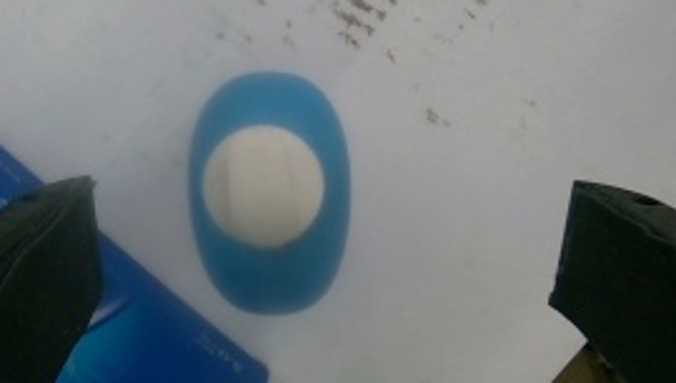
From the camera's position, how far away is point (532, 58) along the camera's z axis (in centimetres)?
33.9

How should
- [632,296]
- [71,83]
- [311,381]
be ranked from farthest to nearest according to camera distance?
[311,381] → [71,83] → [632,296]

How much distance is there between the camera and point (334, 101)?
0.33 m

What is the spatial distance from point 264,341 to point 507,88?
21.5 cm

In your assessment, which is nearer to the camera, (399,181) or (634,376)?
(634,376)

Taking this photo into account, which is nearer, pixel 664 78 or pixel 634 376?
pixel 634 376

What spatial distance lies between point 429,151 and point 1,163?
0.836ft

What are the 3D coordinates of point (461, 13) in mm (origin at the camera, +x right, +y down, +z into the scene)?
(73, -107, 333)

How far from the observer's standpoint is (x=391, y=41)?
0.33 meters

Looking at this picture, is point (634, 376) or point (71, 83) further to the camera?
point (71, 83)

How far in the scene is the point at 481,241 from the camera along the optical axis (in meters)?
0.35

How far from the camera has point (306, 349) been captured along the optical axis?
344 mm

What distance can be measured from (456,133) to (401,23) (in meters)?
0.07

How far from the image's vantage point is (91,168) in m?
0.32

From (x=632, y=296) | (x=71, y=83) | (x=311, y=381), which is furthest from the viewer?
(x=311, y=381)

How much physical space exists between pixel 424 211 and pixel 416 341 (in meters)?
0.08

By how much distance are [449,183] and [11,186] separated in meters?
0.26

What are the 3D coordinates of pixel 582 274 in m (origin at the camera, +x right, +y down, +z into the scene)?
(0.041, 0.014, 0.098)

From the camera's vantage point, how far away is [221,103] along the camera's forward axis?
326 millimetres

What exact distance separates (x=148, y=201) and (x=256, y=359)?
4.69 inches

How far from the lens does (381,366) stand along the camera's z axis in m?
0.35

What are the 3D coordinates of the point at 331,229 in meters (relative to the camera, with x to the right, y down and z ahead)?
(-0.005, 0.023, 0.338)

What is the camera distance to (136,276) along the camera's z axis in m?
0.31
